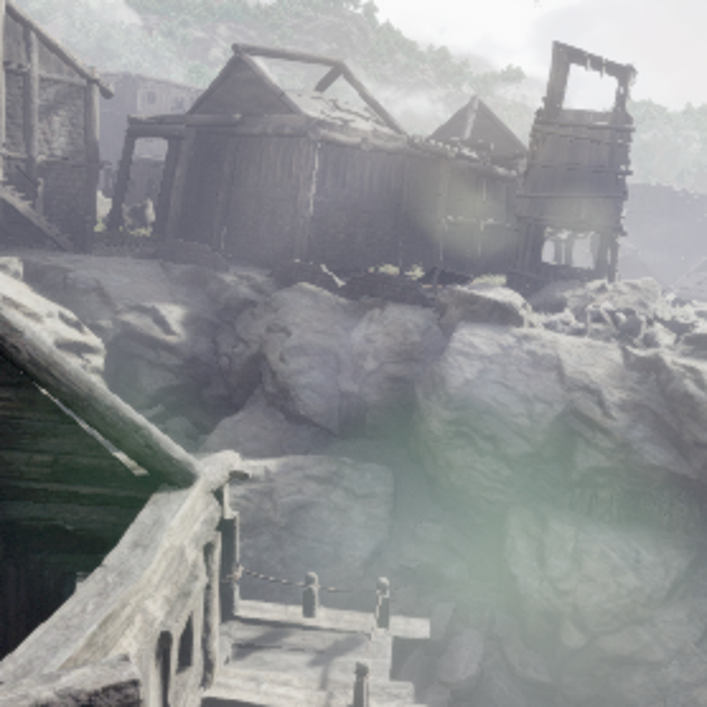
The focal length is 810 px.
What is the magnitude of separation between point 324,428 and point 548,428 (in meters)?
6.84

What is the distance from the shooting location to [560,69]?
26922 millimetres

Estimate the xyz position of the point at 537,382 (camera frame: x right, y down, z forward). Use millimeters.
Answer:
(4338, 651, 18469)

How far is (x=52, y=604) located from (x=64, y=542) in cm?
81

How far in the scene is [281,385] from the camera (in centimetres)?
2375

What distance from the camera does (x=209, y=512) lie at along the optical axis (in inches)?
411

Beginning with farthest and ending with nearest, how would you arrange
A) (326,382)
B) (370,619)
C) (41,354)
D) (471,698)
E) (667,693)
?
(326,382) → (471,698) → (667,693) → (370,619) → (41,354)

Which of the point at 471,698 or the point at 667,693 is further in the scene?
the point at 471,698

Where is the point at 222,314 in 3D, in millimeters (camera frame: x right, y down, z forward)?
(-4139, -1414, 28143)

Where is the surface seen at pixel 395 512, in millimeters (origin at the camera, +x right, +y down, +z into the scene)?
(1115, 3628, 19324)

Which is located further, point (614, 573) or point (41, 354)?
point (614, 573)

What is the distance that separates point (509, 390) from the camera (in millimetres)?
18663

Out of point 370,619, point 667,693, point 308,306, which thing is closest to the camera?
point 370,619

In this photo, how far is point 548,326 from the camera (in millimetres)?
21230

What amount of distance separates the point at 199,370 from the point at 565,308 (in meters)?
11.6

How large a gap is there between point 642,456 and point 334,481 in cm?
684

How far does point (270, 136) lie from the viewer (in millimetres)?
31665

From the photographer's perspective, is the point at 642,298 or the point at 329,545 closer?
the point at 329,545

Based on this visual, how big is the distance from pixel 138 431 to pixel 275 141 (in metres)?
23.3

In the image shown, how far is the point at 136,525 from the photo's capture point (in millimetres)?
9073

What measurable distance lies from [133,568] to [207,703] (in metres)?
3.83

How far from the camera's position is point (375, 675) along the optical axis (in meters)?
12.3

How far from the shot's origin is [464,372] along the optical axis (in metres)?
19.0
